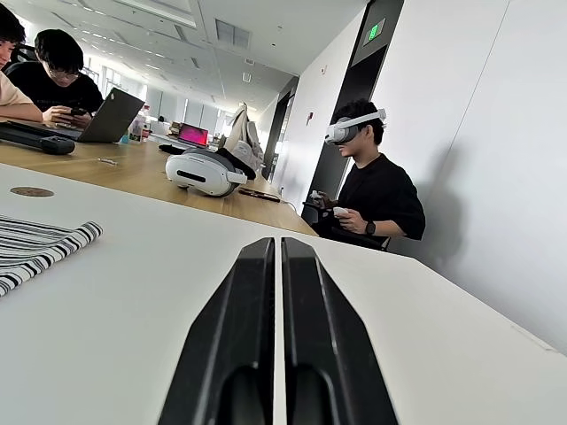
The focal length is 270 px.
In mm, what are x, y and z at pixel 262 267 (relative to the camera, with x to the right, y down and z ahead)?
(-5, 11, 74)

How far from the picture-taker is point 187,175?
2.293 feet

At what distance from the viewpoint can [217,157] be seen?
0.751m

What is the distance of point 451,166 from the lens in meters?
1.174

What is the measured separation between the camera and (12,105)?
1.102 m

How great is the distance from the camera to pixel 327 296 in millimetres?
65

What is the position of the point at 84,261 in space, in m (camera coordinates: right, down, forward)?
(-0.199, 0.034, 0.272)

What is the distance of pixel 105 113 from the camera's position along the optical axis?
1.005 meters

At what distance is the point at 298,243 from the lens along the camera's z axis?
0.086 metres

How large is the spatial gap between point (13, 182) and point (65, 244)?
25.8 cm

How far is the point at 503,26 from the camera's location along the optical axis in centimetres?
104.6

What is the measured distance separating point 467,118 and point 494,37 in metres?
0.329

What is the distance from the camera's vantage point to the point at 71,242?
27.9 cm

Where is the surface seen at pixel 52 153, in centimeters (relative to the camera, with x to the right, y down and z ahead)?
(-58.6, -18.9, 68.5)
